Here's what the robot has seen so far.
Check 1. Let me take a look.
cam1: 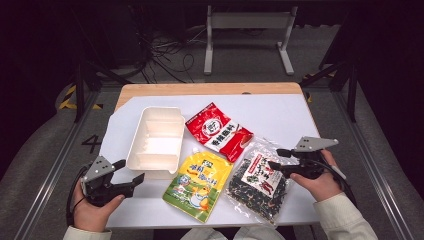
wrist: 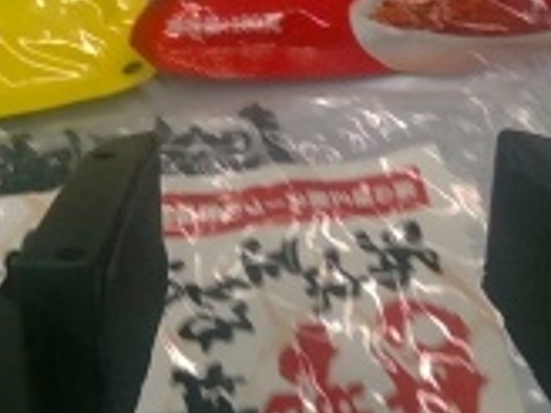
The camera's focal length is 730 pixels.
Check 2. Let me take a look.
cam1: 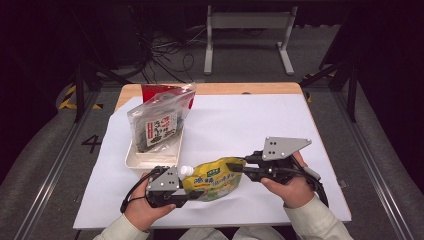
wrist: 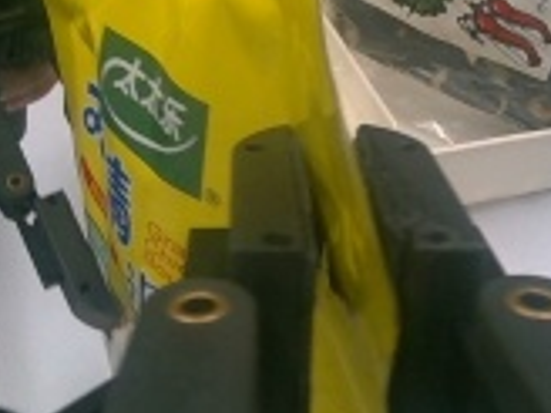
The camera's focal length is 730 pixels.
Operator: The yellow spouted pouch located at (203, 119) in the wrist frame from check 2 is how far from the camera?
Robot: 12cm
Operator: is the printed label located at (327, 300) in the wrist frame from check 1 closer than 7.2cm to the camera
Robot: no
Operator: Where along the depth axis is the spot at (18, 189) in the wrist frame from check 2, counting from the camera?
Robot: 21cm
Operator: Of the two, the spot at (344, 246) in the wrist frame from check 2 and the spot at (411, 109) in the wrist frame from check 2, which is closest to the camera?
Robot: the spot at (344, 246) in the wrist frame from check 2
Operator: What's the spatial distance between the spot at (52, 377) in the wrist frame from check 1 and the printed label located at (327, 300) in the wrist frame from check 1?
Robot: 11cm
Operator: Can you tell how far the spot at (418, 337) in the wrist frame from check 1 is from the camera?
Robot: 17cm
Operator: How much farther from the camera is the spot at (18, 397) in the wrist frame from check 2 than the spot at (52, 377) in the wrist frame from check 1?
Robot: 22cm
